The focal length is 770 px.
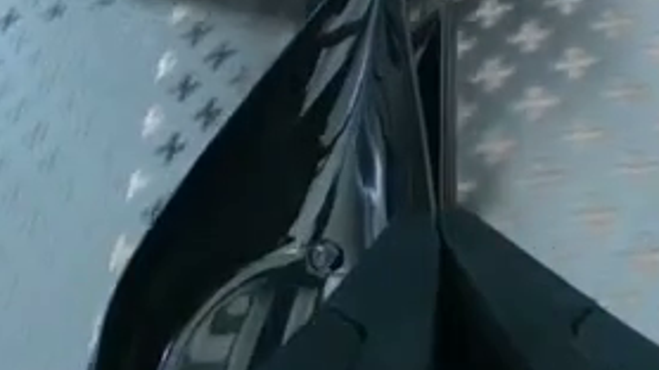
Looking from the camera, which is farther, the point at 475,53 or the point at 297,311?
the point at 475,53

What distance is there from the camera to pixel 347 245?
0.380 feet

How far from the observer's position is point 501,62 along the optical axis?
0.496 ft

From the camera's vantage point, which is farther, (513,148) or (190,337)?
(513,148)

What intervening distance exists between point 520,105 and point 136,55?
99mm

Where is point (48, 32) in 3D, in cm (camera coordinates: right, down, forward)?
(-7.7, -4.2, 21.2)

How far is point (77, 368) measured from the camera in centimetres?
15.6

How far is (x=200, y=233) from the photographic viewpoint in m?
0.127

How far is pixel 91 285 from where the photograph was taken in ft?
0.544

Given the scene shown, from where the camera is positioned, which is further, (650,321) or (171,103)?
(171,103)

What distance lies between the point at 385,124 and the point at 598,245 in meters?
0.042

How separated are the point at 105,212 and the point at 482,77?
88 mm

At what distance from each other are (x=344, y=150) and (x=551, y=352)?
0.194 ft

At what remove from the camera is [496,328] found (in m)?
0.074

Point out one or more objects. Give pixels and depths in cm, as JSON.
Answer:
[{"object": "glossy black leaf-shaped mini plate", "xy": [292, 176], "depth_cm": 12.3}]

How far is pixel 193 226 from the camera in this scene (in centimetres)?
12.8

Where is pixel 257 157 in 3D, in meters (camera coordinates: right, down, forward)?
(-0.012, -0.005, 0.127)

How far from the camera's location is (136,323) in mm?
128
